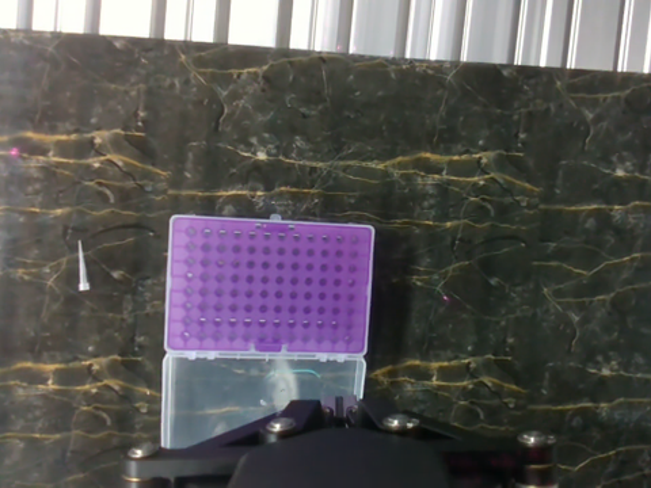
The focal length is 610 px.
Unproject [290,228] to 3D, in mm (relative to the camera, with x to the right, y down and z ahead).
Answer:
(-21, -9, 369)

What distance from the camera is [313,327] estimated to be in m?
0.375

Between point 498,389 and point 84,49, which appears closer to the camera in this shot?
point 84,49

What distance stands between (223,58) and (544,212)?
0.800 feet

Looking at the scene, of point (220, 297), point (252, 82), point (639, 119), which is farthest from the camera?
point (639, 119)

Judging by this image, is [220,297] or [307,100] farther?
[307,100]

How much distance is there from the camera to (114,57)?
39.2 cm

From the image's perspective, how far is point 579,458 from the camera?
0.450 meters

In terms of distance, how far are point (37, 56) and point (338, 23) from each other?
190 millimetres

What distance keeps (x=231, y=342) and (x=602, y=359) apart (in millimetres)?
271

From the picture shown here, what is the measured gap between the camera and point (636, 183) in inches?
17.14

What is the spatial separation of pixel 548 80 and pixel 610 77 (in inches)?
1.83

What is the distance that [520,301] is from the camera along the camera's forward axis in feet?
1.422

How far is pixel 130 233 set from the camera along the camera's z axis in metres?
0.402

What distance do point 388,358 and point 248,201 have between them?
14.5 cm

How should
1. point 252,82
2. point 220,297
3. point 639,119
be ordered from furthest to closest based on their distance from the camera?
point 639,119, point 252,82, point 220,297

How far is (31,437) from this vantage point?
0.406m

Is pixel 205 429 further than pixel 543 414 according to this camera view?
No

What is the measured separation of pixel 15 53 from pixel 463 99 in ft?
0.943

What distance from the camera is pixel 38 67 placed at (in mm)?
388

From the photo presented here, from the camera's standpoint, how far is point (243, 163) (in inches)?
15.98

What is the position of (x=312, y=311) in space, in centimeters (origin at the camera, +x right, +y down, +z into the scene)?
(-0.8, 4.1, 37.4)

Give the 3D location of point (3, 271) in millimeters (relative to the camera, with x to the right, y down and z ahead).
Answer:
(-202, 17, 396)
